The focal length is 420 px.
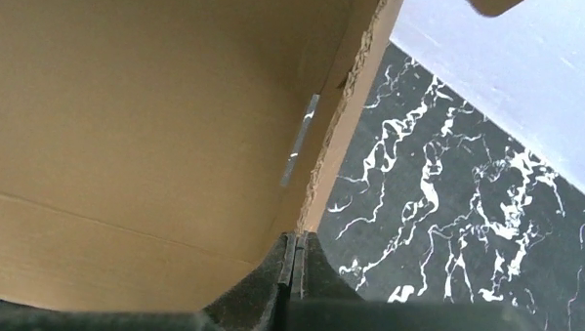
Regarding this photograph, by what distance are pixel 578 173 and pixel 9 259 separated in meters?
0.543

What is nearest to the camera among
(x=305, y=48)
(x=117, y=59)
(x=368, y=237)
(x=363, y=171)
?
(x=305, y=48)

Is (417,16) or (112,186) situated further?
(417,16)

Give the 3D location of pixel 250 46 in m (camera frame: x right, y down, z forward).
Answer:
(-0.019, -0.056, 0.205)

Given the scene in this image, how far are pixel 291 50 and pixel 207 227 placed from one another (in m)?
0.110

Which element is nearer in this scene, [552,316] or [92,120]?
[92,120]

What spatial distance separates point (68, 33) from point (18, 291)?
0.140 meters

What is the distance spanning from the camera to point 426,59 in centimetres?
51.5

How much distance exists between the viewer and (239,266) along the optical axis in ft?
0.835

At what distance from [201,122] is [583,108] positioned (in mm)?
420

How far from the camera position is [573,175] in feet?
1.550

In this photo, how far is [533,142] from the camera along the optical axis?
483 mm

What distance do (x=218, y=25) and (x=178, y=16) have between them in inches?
0.77

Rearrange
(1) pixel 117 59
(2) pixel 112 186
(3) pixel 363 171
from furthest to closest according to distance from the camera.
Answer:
(3) pixel 363 171, (2) pixel 112 186, (1) pixel 117 59

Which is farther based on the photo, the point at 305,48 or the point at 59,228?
the point at 59,228

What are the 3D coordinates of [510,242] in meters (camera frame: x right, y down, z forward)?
(0.204, 0.072, 0.379)

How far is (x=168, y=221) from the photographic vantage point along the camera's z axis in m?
0.245

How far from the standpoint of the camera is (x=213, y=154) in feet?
0.752

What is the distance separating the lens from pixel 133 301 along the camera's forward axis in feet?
0.799

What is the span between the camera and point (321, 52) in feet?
0.657

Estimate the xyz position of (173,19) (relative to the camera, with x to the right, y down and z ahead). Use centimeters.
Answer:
(-5.6, -6.9, 20.8)

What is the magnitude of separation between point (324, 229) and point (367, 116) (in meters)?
0.149

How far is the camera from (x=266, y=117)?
21.8cm
